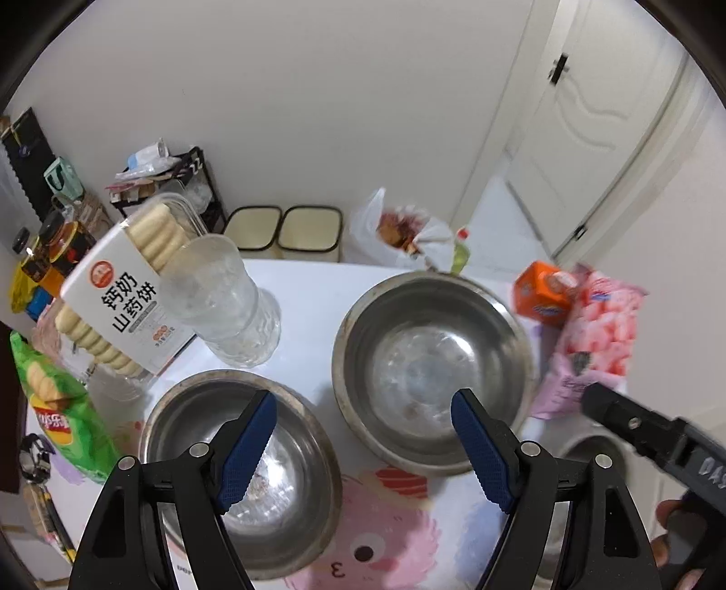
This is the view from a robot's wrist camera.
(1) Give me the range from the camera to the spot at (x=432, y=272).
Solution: 10.4 inches
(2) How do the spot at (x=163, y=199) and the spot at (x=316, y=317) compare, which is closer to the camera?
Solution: the spot at (x=163, y=199)
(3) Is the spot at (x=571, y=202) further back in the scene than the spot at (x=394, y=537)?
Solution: yes
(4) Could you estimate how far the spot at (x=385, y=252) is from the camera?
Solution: 32.4 inches
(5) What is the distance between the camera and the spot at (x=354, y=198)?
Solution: 35.9 inches
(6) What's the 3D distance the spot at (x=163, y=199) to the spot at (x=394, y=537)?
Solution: 15.0 inches
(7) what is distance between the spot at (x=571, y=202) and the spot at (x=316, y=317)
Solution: 56.5 inches
